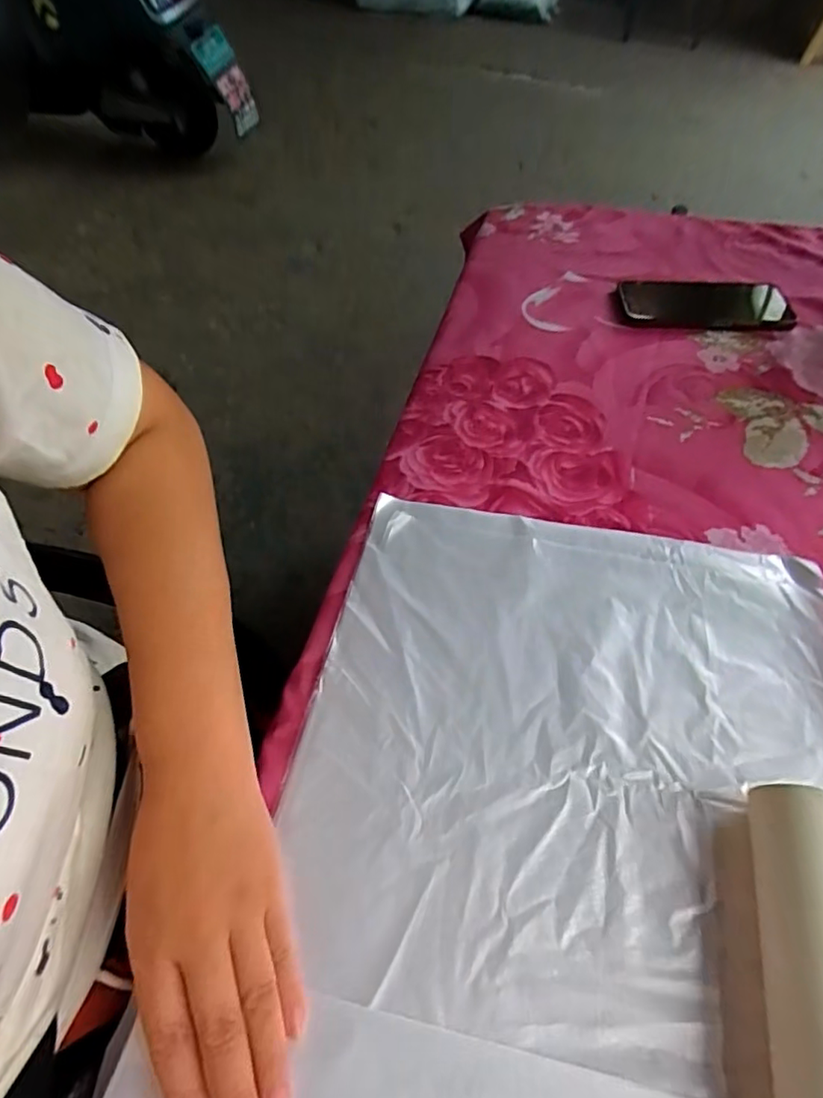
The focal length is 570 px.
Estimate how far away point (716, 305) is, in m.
0.575
